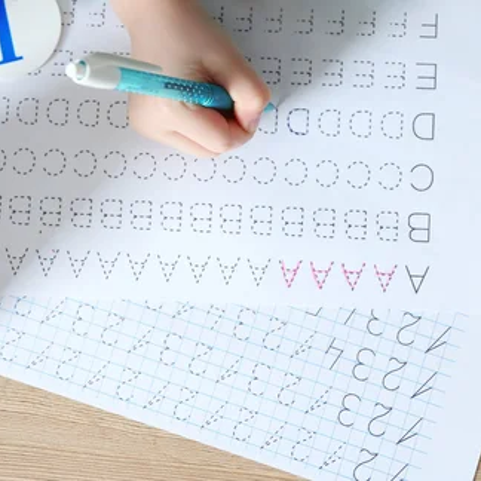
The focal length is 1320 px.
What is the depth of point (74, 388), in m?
0.99
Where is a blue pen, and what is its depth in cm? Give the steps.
Pixel: (146, 80)
Endpoints: (69, 64), (273, 107)
Span in pixels = √((273 - 69)² + (107 - 64)²) = 208 px
True span ≈ 13.0 cm
Depth = focal length · true span / span in pixels = 1320 · 13.0 / 208 = 82.5 cm
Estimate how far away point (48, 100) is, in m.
1.00
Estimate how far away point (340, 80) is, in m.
0.99
